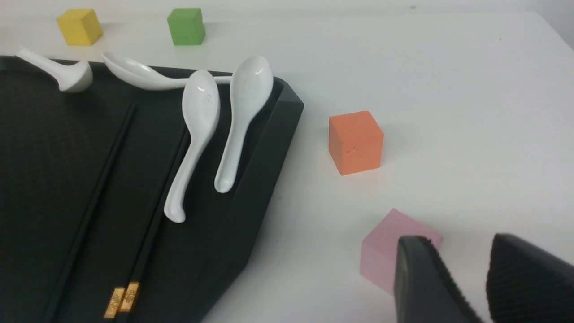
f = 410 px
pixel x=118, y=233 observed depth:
0.272 m
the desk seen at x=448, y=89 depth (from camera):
0.404 m
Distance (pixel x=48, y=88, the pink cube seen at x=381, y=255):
0.367 m
